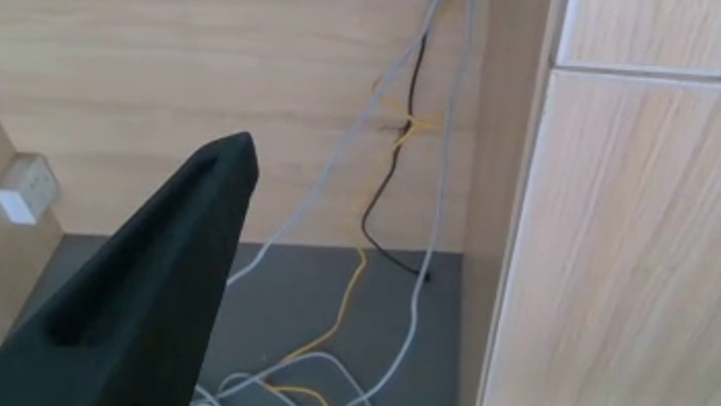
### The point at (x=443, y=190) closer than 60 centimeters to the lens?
nope

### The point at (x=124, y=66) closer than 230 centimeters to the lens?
yep

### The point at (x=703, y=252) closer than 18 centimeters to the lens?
nope

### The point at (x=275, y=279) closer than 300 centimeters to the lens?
yep

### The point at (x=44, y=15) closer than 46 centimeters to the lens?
nope

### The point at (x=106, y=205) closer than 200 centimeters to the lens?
yep

